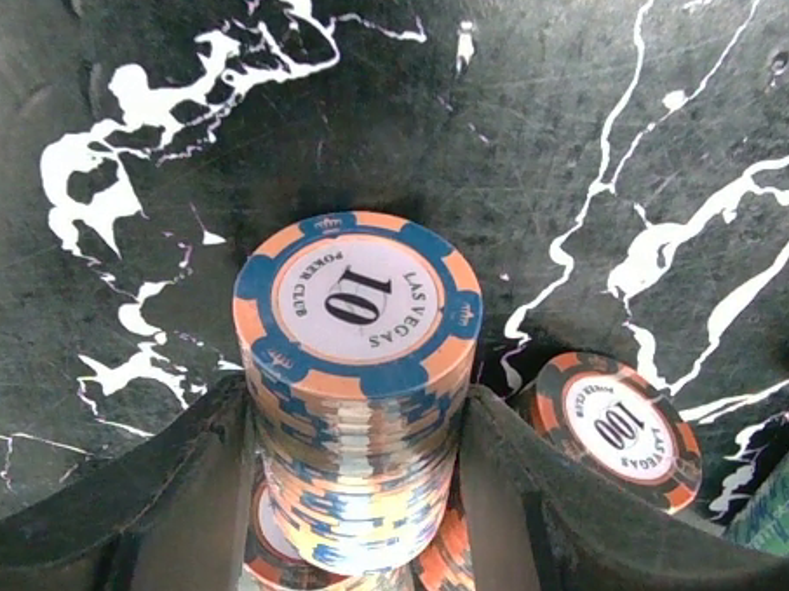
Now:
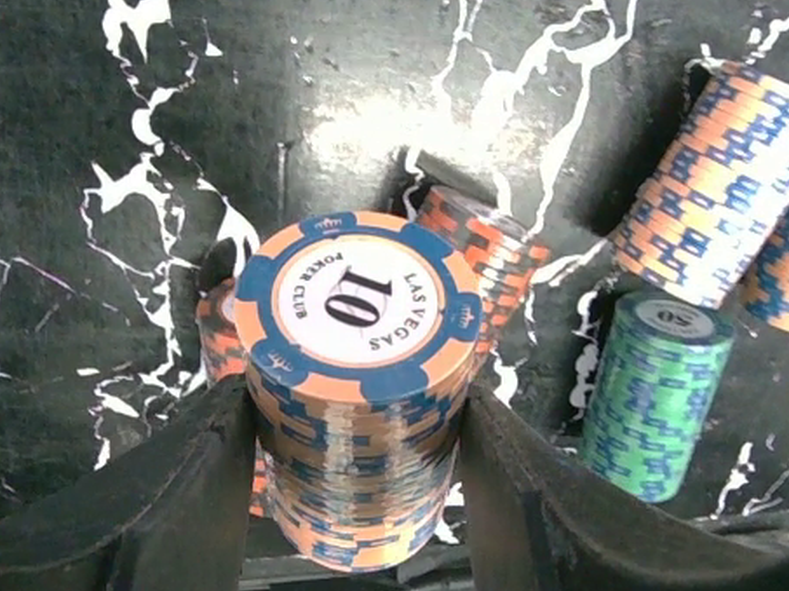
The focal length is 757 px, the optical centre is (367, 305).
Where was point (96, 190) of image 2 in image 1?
[92, 378]
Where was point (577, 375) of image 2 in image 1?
[723, 489]
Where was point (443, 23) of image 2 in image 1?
[570, 176]
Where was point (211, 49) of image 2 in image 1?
[210, 237]
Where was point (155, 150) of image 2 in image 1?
[156, 339]
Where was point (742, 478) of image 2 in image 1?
out of view
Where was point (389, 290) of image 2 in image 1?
moved
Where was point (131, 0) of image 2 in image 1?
[80, 195]
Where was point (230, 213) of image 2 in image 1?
hidden
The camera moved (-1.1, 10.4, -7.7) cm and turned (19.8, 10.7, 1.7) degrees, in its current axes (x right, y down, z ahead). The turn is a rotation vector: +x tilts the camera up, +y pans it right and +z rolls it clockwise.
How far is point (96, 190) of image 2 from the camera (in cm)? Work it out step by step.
Same point in image 1: (92, 378)
Lens distortion: small
Without the rotation = (92, 378) rotated by (-19.8, -10.7, -1.7) degrees = (-118, 699)
Shift in y = 699 − 190 = 509 px
Pixels from centre = 699 − 305 = 394 px
Depth = (focal length × move down − pixels from centre × move ahead) ÷ shift = (757 × 10.4 − 394 × (-7.7)) ÷ 509 = (7872.8 − (-3033.8)) ÷ 509 = 10906.6 ÷ 509 = 21.4 cm
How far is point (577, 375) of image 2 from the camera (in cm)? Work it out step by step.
Same point in image 1: (723, 489)
Lens distortion: small
Without the rotation = (723, 489) rotated by (-19.8, -10.7, -1.7) degrees = (611, 768)
Shift in y = 768 − 375 = 393 px
Pixels from centre = 768 − 305 = 463 px
Depth = (focal length × move down − pixels from centre × move ahead) ÷ shift = (757 × 10.4 − 463 × (-7.7)) ÷ 393 = (7872.8 − (-3565.1)) ÷ 393 = 11437.9 ÷ 393 = 29.1 cm
